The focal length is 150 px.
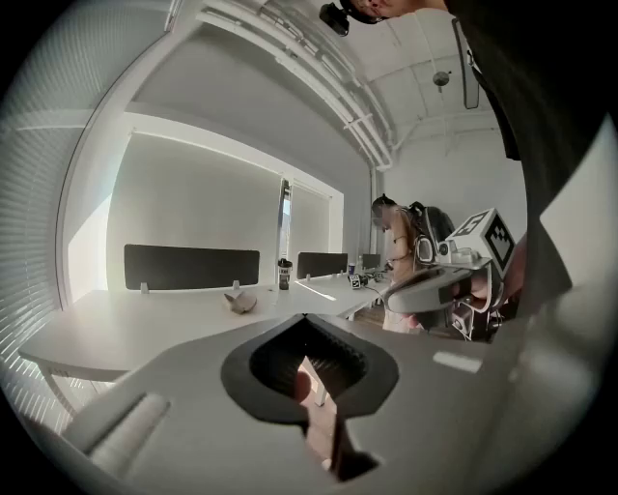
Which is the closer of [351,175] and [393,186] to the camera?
[351,175]

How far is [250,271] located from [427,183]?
2983 millimetres

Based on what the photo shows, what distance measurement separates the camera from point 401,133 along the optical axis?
2.052 m

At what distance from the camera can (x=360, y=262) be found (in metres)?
1.716

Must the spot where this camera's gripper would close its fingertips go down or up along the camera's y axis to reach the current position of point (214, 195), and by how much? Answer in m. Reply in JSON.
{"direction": "up", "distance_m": 0.403}

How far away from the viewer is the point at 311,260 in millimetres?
1269

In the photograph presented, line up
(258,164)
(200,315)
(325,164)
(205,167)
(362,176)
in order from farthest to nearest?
(362,176)
(325,164)
(258,164)
(205,167)
(200,315)

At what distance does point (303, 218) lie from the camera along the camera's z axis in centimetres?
150.4

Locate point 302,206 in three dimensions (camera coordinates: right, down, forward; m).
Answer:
(-0.053, -0.416, 1.488)

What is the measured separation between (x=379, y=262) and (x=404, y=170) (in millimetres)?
1808

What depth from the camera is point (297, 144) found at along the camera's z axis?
3.905ft

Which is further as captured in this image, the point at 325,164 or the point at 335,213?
the point at 335,213

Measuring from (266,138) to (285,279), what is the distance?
108.6 centimetres

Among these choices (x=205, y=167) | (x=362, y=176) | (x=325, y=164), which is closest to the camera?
(x=205, y=167)

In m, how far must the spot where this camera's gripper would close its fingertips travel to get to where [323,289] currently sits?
0.952

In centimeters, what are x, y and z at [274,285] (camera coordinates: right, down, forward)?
(-23.8, 28.5, 101.6)

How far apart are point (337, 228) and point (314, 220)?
0.331 metres

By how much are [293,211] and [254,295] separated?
89.4 cm

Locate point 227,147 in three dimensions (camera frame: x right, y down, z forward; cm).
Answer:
(-58.0, -71.4, 85.5)

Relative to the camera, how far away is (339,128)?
1.647 m

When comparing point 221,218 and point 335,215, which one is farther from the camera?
point 335,215

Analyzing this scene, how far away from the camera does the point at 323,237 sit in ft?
5.682

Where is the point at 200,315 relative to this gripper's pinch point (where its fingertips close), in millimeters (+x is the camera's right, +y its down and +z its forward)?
(-436, 223, 361)

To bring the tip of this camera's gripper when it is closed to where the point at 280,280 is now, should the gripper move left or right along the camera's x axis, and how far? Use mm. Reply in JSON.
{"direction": "left", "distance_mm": 191}

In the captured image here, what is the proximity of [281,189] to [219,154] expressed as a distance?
0.588 meters

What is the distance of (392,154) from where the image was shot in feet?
7.523

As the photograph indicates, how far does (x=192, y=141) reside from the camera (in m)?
0.717
